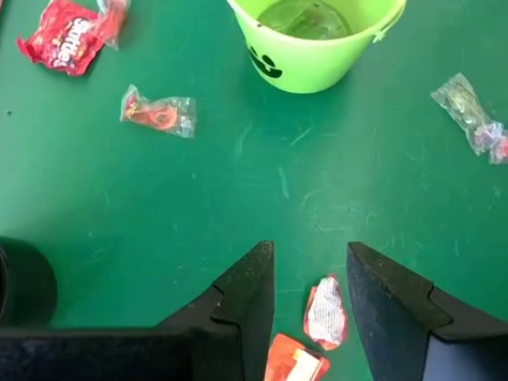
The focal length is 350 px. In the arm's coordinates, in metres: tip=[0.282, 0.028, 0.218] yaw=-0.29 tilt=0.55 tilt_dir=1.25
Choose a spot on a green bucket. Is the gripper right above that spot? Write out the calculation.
Green bucket: at (300, 64)
Spot straight below the gripper: (287, 262)
Offset right in the image ≈ 0.007 m
Offset up in the image ≈ 0.154 m
Image right, in the arm's axes = (cos(yaw), sin(yaw)) = (cos(-0.29), sin(-0.29)) = (0.958, -0.286)
Image up, in the arm's axes = (-sin(yaw), cos(yaw)) = (0.286, 0.958)
Move = offset right × image right + offset up × image up = 0.007 × (0.958, -0.286) + 0.154 × (0.286, 0.958) = (0.051, 0.146) m
Goal = tip + move = (0.282, 0.028) + (0.051, 0.146) = (0.333, 0.174) m
Length of the move = √(0.051² + 0.146²) = 0.155 m
Lined up (within 0.02 m)? 0.155 ≥ 0.02, so no
